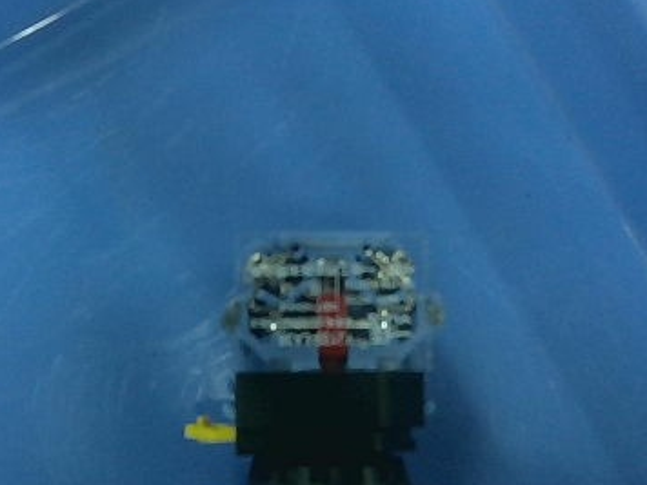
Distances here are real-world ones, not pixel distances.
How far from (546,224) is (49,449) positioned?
0.12m

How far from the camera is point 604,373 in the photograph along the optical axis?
18.5 centimetres

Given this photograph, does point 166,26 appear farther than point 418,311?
Yes

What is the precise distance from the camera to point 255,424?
0.491ft

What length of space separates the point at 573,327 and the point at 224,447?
79 mm

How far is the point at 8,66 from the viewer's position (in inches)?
6.90

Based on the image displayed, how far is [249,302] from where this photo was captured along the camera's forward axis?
155mm

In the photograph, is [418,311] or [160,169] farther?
[160,169]

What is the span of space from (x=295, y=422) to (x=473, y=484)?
5.2cm

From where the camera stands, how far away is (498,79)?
0.619 ft

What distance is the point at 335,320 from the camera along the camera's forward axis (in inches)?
6.10

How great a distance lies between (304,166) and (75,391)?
6.8 cm

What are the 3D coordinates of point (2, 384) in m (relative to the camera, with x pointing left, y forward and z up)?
(0.067, 0.171, -0.030)

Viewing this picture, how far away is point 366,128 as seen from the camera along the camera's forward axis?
184mm

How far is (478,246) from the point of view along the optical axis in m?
0.18

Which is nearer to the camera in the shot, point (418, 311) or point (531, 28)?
point (418, 311)

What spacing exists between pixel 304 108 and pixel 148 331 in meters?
0.06

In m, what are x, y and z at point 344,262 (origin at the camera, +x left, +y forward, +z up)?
(-0.004, 0.154, -0.004)

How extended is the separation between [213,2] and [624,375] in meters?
0.12

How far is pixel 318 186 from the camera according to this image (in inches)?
7.13

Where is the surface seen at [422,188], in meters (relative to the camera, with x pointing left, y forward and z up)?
(-0.021, 0.184, 0.012)
